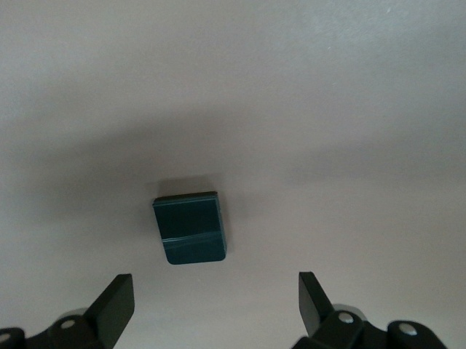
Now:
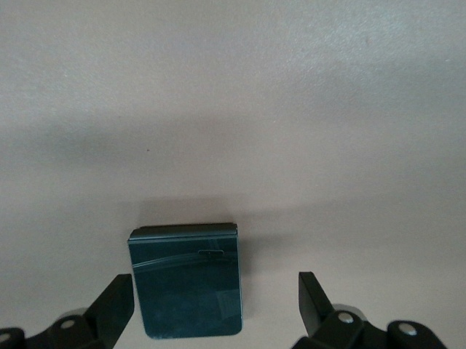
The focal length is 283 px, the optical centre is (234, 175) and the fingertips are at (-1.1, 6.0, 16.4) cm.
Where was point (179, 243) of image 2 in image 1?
[182, 204]
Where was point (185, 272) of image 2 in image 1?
[188, 221]
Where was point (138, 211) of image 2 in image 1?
[158, 187]
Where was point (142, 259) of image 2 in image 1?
[162, 215]
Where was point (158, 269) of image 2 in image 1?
[172, 221]
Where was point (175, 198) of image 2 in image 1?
[179, 178]
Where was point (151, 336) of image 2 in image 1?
[170, 262]
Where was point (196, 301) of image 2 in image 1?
[196, 239]
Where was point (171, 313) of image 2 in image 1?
[182, 247]
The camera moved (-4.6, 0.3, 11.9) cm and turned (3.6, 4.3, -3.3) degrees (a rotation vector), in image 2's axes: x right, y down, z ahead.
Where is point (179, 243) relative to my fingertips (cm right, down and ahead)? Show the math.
Same point in image 1: (182, 204)
Lens distortion: small
With the camera's turn undone = (182, 204) rotated by (-3.6, -4.3, 3.3) degrees = (157, 219)
Shift in y = 219 - 243 = -24 px
Pixels from centre = 219 - 175 = 44 px
Depth = (focal length * move down - pixels from centre * move ahead) / shift = (283 * 0.3 - 44 * 11.9) / (-24) = (84.9 - 523.6) / (-24) = -438.7 / (-24) = 18.3 cm
Right of the camera = (x - centre x) * depth / focal length = (179 - 234) * 18.3 / 283 = -3.6 cm
Down from the camera = (y - centre y) * depth / focal length = (243 - 175) * 18.3 / 283 = 4.4 cm
Offset = (right, down, depth) - fingertips = (-3.6, 4.4, 18.3) - (-1.1, 6.0, 16.4) = (-2.5, -1.6, 1.9) cm
Between the fingers? no
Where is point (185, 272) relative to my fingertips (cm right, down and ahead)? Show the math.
Same point in image 1: (188, 221)
Lens distortion: small
With the camera's turn undone = (188, 221) rotated by (-3.6, -4.3, 3.3) degrees = (162, 237)
Shift in y = 237 - 272 = -35 px
Pixels from centre = 237 - 175 = 62 px
Depth = (focal length * move down - pixels from centre * move ahead) / shift = (283 * 0.3 - 62 * 11.9) / (-35) = (84.9 - 737.8) / (-35) = -652.9 / (-35) = 18.7 cm
Right of the camera = (x - centre x) * depth / focal length = (185 - 234) * 18.7 / 283 = -3.2 cm
Down from the camera = (y - centre y) * depth / focal length = (272 - 175) * 18.7 / 283 = 6.4 cm
Offset = (right, down, depth) - fingertips = (-3.2, 6.4, 18.7) - (-1.1, 6.0, 16.4) = (-2.1, 0.4, 2.3) cm
Between the fingers? no
